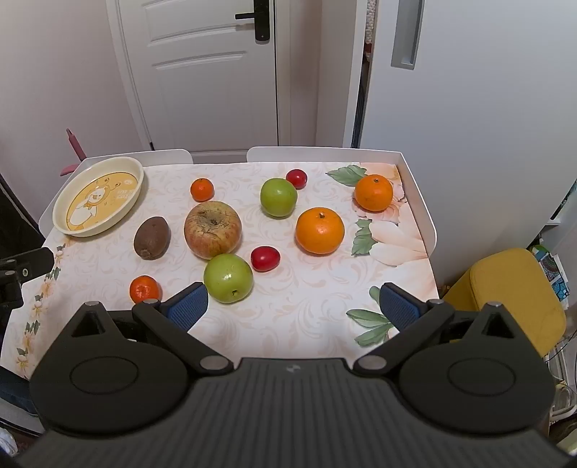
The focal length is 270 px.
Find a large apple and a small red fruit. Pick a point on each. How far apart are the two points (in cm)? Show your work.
Large apple: at (213, 226), depth ≈ 30.1 cm
Small red fruit: at (265, 257), depth ≈ 31.5 cm
Offset in the image plane ≈ 7.0 cm
Depth offset = 31.5 - 30.1 = 1.4 cm
Straight-line distance = sqrt(offset in the image plane^2 + depth offset^2) = sqrt(7.0^2 + 1.4^2) = 7.1 cm
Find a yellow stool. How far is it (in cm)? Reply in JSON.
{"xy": [509, 277], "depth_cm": 64.3}
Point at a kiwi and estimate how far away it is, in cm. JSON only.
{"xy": [153, 234], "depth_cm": 32.1}
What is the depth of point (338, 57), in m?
0.525
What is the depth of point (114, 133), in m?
1.103
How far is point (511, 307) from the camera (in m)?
0.572
